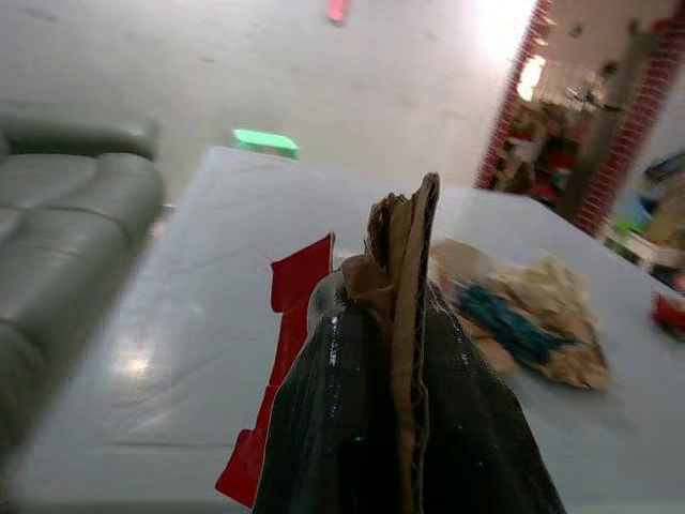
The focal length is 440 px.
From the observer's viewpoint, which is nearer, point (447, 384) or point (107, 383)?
point (447, 384)

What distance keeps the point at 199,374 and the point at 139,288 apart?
12.3cm

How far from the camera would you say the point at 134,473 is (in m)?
0.221

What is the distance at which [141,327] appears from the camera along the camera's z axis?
32.9cm

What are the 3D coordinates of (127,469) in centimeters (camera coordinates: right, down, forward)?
(-11.2, 11.1, 22.3)

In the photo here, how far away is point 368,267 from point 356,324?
18mm

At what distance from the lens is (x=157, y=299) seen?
1.204ft

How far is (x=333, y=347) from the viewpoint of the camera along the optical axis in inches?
2.66

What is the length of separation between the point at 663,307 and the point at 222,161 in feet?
2.434

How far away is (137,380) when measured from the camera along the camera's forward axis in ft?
0.913

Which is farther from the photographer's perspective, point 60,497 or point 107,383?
point 107,383

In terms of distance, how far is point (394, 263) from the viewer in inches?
3.26

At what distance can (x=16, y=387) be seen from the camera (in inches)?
29.94

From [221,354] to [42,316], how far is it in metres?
0.704

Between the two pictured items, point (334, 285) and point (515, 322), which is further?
point (515, 322)

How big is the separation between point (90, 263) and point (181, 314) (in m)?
0.768

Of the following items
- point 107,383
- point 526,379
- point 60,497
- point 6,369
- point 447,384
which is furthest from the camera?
point 6,369

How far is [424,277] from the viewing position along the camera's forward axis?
0.074 metres

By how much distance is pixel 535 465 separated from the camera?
0.060 meters

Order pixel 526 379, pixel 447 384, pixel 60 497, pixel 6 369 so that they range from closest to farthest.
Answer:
pixel 447 384
pixel 60 497
pixel 526 379
pixel 6 369

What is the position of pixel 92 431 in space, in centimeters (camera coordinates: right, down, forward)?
(-14.0, 9.8, 23.9)

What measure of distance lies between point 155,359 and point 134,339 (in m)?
0.027

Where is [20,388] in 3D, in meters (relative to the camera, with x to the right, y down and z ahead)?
(-0.575, 0.239, 0.767)
